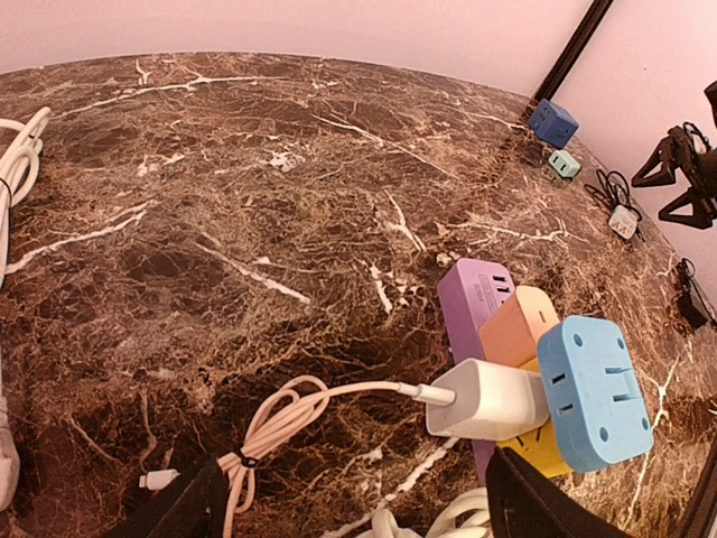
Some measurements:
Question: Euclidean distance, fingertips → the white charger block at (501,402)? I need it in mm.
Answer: approx. 76 millimeters

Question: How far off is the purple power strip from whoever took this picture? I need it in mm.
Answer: approx. 254 millimeters

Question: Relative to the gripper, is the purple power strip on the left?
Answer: no

